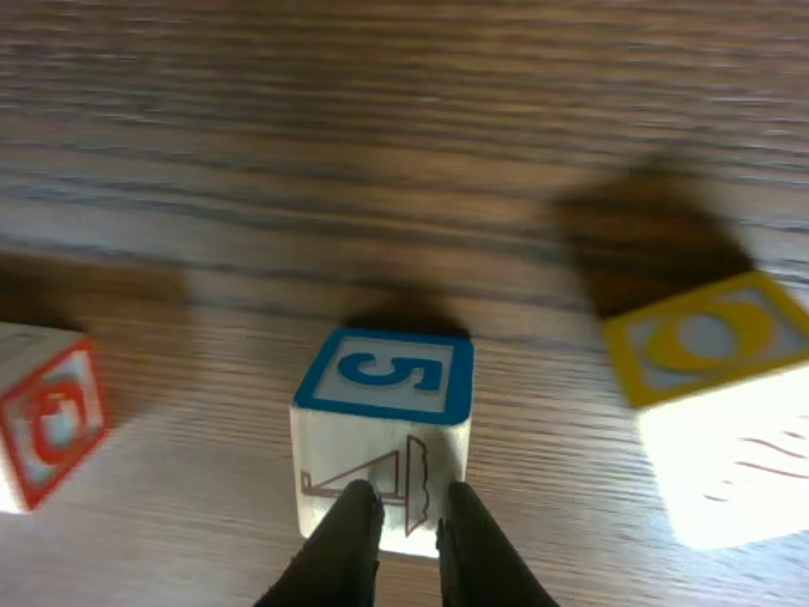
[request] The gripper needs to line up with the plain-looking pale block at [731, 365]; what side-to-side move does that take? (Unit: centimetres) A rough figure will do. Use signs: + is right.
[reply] 5
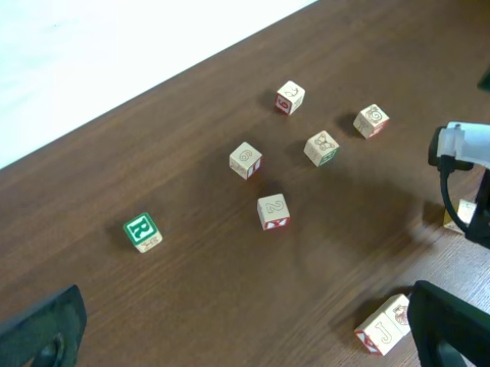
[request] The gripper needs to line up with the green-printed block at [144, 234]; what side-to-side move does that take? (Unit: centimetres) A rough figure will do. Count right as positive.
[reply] -12
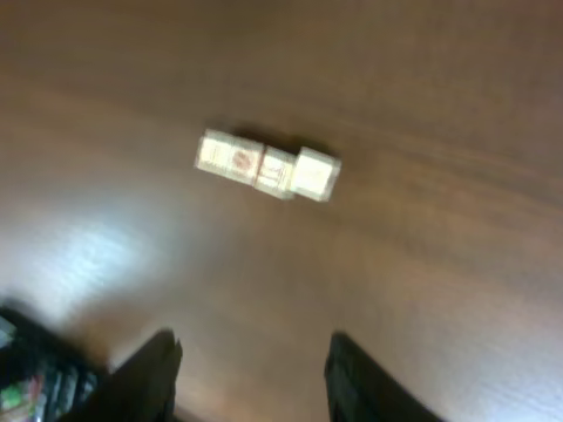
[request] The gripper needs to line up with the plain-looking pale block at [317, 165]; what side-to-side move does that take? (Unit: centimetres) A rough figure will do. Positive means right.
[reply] 5
